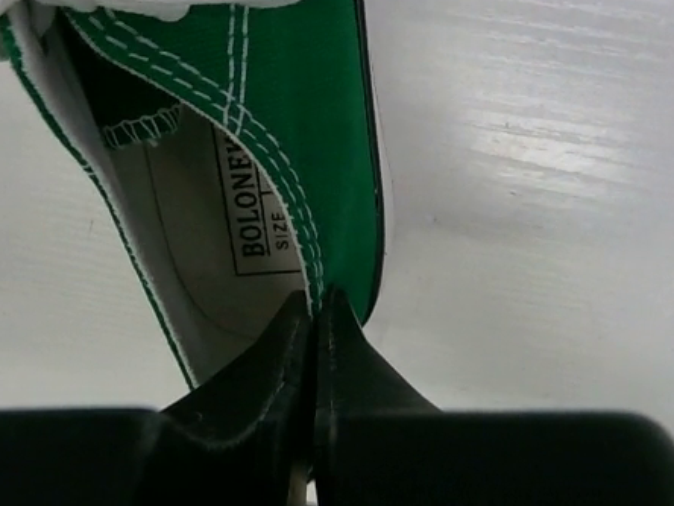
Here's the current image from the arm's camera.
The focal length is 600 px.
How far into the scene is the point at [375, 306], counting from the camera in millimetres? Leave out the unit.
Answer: 213
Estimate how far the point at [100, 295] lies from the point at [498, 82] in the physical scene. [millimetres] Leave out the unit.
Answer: 154
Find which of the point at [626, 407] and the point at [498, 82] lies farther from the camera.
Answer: point at [626, 407]
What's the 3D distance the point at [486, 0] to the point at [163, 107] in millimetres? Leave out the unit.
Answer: 91
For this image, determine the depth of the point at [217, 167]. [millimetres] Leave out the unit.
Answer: 151
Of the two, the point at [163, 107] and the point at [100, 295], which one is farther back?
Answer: point at [100, 295]
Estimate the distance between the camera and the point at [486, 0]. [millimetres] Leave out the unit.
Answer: 160
